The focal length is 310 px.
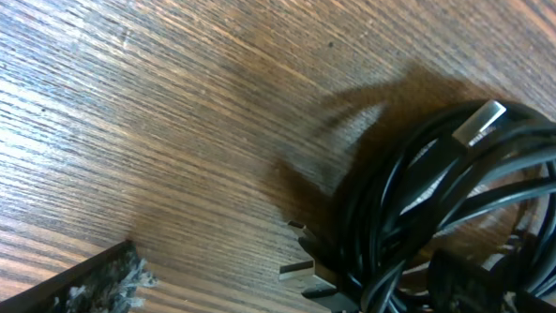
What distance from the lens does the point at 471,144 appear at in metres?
0.090

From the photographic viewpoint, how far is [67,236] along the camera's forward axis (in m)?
0.092

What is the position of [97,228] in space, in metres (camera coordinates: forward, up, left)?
(0.092, -0.022, 0.054)

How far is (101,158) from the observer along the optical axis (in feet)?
0.275

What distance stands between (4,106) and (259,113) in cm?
6.2

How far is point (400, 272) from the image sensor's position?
84 millimetres

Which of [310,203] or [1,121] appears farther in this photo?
[310,203]

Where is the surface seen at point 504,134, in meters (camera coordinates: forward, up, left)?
(0.081, 0.006, -0.062)

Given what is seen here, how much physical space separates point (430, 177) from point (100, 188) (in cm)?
9.4

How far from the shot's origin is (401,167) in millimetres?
90

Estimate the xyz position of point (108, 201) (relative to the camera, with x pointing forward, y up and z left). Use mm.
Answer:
(89, -13, 49)

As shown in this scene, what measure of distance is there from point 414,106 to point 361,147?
0.067 ft

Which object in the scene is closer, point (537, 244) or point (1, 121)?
point (1, 121)

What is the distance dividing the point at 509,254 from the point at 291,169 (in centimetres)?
10.5

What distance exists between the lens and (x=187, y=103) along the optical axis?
0.081 meters

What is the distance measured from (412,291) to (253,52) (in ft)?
0.363

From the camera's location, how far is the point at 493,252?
0.125 metres

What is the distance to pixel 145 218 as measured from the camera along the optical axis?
0.094m

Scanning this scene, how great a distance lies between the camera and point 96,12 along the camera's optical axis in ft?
0.227

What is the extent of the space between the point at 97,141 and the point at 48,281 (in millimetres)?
34

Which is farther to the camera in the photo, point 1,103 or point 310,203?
point 310,203
